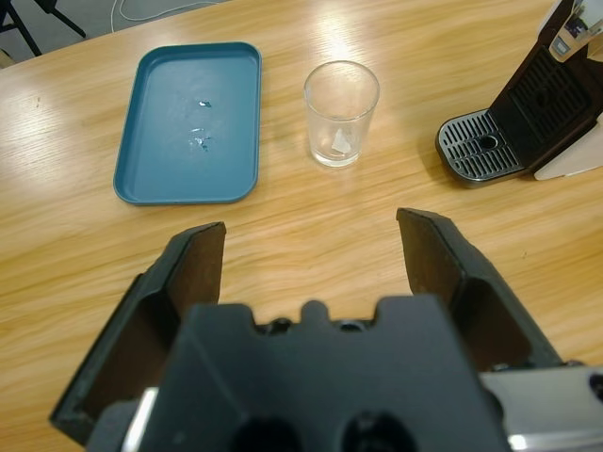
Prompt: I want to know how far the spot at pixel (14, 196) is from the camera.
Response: 0.339 meters

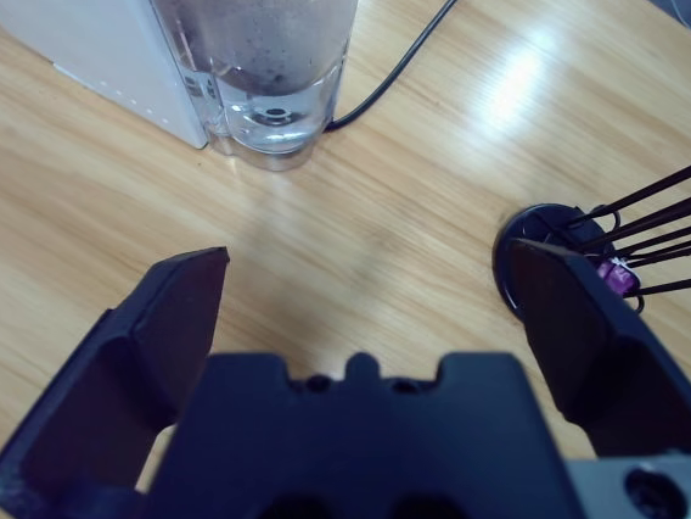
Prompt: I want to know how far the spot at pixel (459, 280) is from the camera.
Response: 0.273 meters

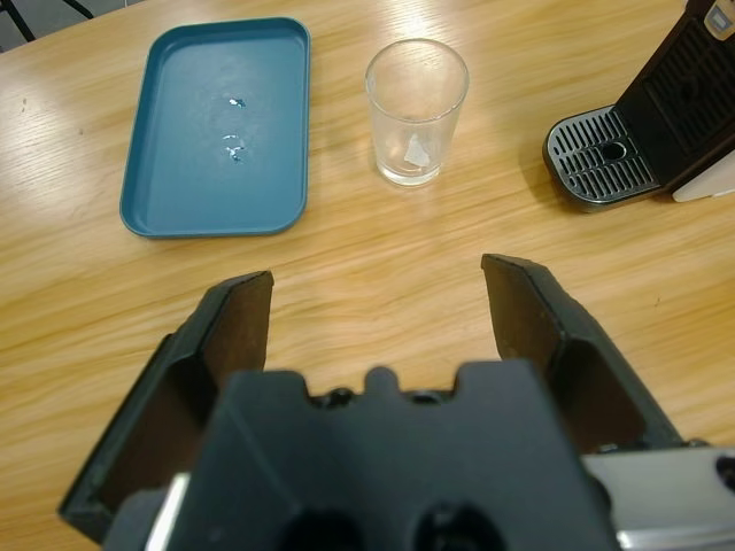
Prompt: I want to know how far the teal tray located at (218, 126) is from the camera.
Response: 0.332 meters

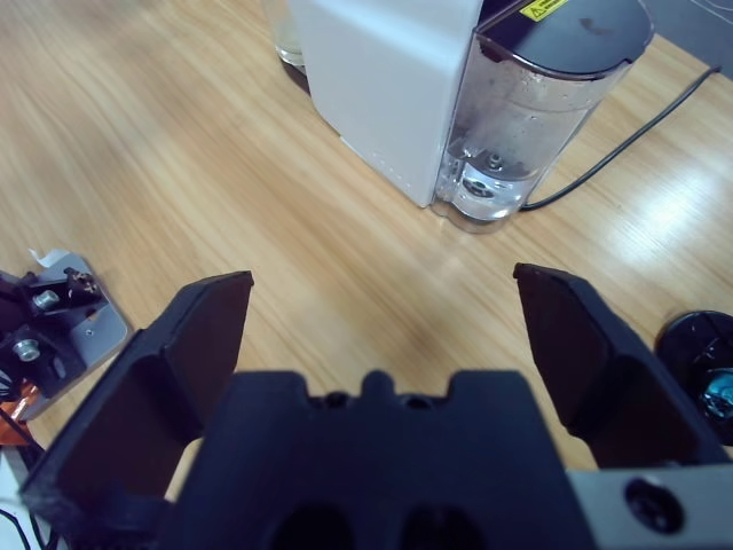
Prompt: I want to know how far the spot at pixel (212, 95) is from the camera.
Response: 0.389 meters

